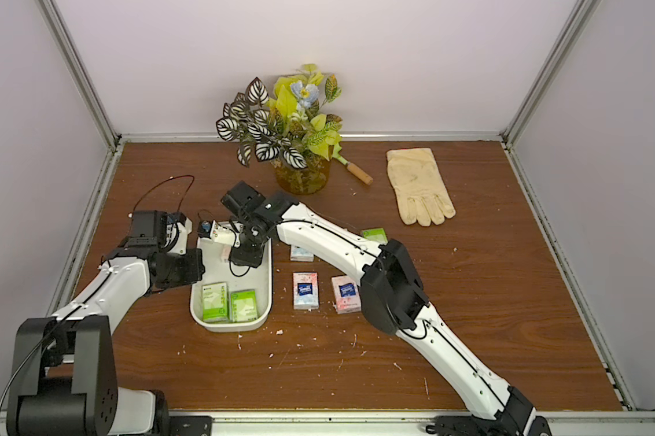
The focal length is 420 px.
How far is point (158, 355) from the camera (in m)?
0.85
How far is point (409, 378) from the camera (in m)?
0.82
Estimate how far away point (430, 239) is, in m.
1.02
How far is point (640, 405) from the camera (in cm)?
82.1
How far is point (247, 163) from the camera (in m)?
0.90
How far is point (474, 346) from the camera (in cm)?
85.7
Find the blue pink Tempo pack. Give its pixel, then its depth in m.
(305, 283), 0.913 m
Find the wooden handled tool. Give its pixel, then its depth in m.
(360, 175), 1.128 m
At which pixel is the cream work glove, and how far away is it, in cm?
(424, 199), 108.1 cm
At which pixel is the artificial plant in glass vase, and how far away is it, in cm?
(289, 126), 94.5 cm
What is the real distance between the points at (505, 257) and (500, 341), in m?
0.21
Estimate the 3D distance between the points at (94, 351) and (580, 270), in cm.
106.8
